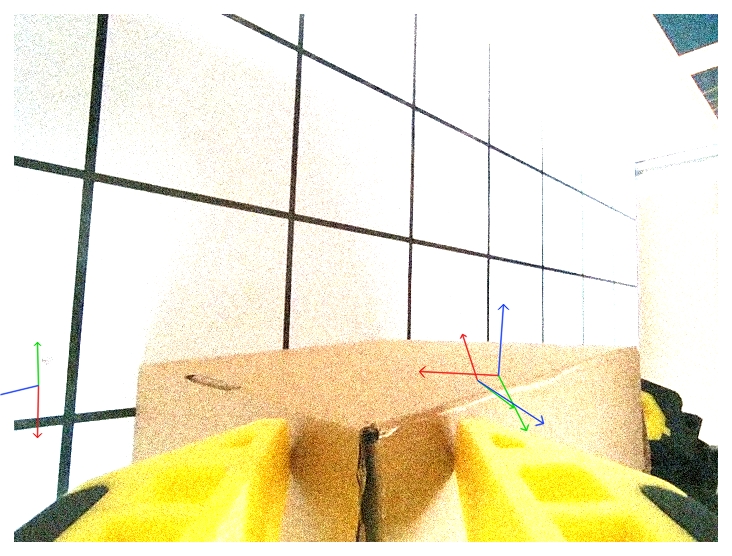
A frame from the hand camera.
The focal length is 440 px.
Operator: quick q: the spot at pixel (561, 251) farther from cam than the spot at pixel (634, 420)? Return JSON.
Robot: {"answer": true}
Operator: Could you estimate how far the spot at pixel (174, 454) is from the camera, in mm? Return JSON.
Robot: {"answer_mm": 74}
